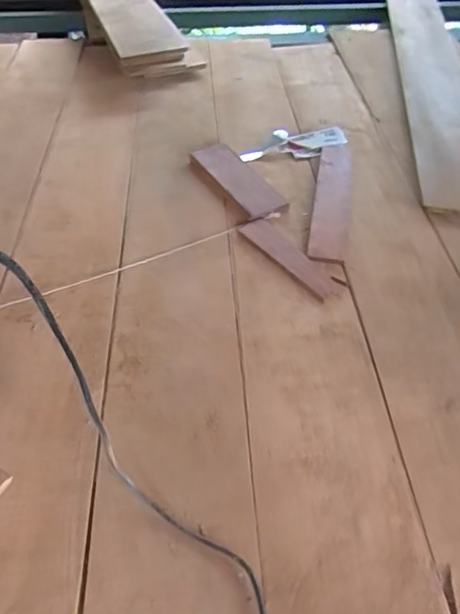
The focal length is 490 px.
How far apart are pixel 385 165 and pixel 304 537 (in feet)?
2.595

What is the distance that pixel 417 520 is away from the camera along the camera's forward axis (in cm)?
57.7

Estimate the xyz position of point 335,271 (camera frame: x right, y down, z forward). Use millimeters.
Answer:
(178, -60, 837)

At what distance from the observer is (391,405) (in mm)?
676

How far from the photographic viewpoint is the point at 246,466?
2.044 ft

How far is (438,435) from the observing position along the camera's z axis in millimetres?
646

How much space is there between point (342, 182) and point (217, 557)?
713 millimetres

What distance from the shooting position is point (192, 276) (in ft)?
2.765

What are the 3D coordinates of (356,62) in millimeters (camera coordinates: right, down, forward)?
(350, -678, 1375)

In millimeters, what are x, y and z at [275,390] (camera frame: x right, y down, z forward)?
(64, 117, 700)

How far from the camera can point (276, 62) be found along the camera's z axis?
4.602 feet

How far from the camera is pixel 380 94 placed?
1.227 metres

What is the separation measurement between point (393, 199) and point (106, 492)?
2.472ft

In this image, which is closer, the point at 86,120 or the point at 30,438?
the point at 30,438

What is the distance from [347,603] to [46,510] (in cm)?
35.1

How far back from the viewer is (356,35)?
1.557 metres

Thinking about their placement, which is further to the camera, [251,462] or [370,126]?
[370,126]

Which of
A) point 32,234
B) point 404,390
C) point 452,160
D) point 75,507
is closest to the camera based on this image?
point 75,507

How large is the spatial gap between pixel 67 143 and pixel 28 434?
2.273 ft

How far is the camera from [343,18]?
1.727 meters

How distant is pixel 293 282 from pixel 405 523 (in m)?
0.395

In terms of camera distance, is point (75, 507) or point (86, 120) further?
point (86, 120)

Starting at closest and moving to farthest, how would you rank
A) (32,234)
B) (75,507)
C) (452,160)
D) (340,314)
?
(75,507), (340,314), (32,234), (452,160)
